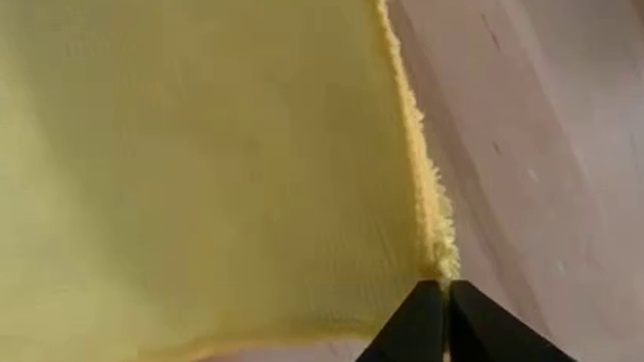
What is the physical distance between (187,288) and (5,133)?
2.37 inches

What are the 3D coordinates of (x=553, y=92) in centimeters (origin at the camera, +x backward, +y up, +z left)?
(-16.1, 2.9, -7.5)

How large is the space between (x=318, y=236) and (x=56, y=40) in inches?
3.32

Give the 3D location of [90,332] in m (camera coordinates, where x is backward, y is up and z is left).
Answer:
(-0.147, -0.042, 0.062)

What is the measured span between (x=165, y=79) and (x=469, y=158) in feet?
0.30

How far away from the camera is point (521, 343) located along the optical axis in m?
0.07

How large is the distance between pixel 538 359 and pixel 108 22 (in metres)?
0.13

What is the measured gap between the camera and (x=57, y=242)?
14.7cm

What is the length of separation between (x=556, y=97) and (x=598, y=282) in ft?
0.21

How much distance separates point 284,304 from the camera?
149 mm

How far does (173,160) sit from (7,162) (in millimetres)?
40

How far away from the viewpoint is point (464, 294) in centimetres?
9.2

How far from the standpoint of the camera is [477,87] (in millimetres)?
158

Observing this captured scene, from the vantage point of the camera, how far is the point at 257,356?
0.15 m

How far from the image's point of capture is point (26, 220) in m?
0.15

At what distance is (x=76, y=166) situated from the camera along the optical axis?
147 millimetres

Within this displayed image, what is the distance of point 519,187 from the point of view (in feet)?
0.52

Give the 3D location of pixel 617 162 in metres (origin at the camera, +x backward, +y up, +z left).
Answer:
(-0.163, 0.007, -0.101)
